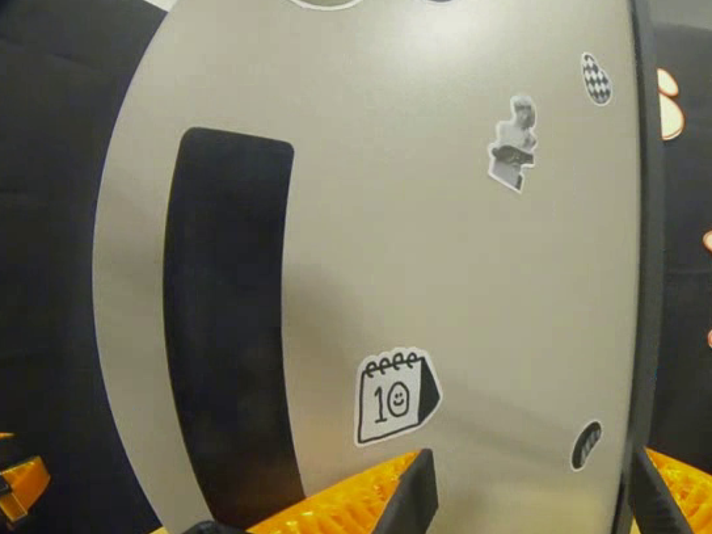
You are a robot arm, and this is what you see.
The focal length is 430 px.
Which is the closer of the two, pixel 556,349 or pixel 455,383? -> pixel 455,383
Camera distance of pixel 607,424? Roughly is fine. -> ~26 cm
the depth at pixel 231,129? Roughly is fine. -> ~13 cm
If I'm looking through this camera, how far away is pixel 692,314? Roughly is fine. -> ~56 cm
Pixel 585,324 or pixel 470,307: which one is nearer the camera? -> pixel 470,307
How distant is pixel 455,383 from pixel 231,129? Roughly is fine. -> ~15 cm
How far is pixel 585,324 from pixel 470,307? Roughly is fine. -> ~11 cm
